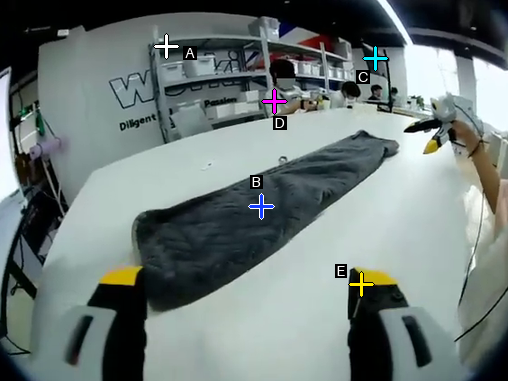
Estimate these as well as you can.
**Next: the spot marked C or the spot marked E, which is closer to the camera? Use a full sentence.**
In the depth comparison of the spot marked C and the spot marked E, the closer one is the spot marked E.

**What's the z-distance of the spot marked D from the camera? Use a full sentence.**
In camera coordinates, the spot marked D has a depth of 1.7 m.

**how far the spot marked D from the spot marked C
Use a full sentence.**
From the spot marked D to the spot marked C it is 1.3 m.

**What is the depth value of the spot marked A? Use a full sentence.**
The image puts the spot marked A at a depth of 1.8 m.

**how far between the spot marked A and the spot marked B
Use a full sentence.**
Between the spot marked A and the spot marked B, the distance is 2.7 m.

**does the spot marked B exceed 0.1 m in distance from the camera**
Yes

